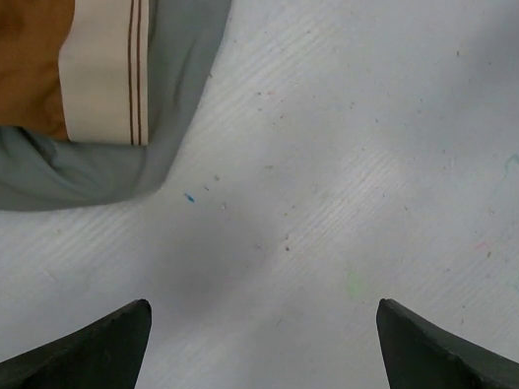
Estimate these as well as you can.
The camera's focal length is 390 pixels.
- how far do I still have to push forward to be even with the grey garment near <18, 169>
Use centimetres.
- About 6.8 cm
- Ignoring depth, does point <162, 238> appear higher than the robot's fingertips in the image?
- Yes
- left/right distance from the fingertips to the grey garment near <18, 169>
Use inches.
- Left by 4.8 in
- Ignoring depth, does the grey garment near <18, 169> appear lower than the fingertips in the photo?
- No
